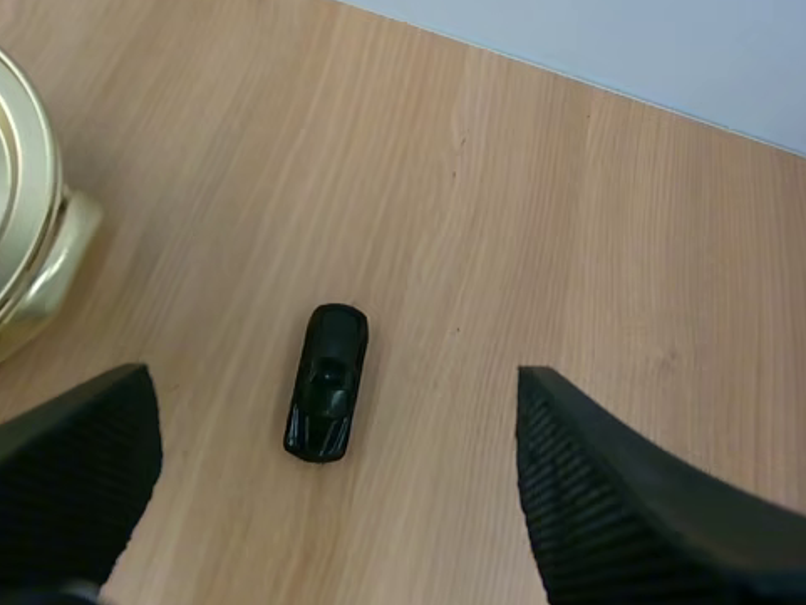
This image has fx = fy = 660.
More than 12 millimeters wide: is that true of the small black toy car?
Yes
